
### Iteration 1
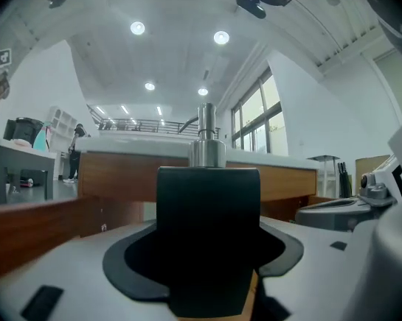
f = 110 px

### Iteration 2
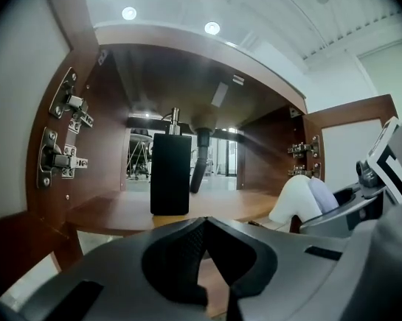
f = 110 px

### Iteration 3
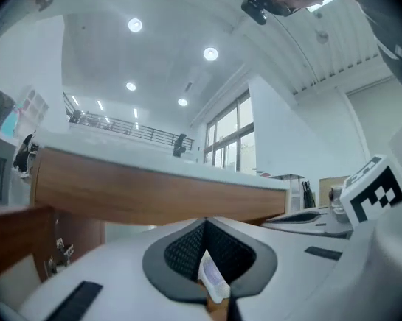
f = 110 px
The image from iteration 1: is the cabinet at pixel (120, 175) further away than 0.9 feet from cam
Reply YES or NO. NO
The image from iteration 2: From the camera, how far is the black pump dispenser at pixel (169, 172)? 0.6 feet or so.
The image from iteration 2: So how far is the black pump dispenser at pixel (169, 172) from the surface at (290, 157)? Estimated: 1.3 feet.
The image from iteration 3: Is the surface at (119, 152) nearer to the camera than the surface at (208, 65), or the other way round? The surface at (119, 152) is in front.
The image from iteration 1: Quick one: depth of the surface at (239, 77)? Somewhere near 13.4 feet.
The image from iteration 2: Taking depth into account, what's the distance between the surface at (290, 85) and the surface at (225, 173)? Close to 15.8 feet.
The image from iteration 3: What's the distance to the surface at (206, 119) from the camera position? 21.1 feet from the camera.
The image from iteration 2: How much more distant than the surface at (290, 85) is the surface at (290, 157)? My estimate is 0.3 feet.
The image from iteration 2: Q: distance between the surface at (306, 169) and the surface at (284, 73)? Estimated: 1.0 feet.
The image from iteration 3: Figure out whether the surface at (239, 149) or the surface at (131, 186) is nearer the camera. Looks like the surface at (131, 186).
